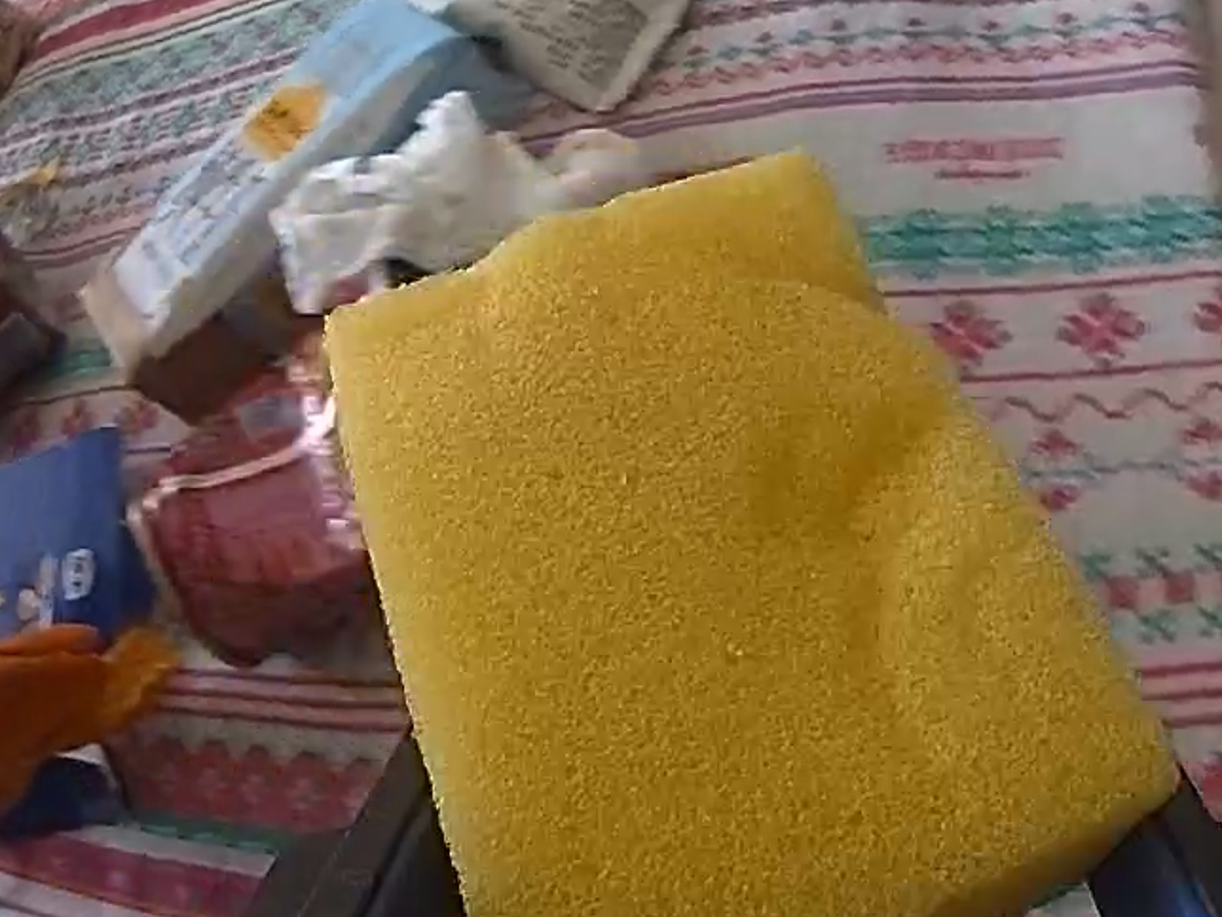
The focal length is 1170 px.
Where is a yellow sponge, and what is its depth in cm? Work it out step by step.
Pixel: (742, 612)
Opposite edges: (414, 721), (1017, 474)
Span in the image = sqrt((1017 - 414)^2 + (721 - 474)^2) = 652 px
Physical span ≈ 5.5 cm
Depth = focal length * physical span / span in the image = 1170 * 5.5 / 652 = 9.9 cm
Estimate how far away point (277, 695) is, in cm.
23.9
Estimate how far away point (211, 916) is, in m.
0.22
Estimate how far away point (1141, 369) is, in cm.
22.5
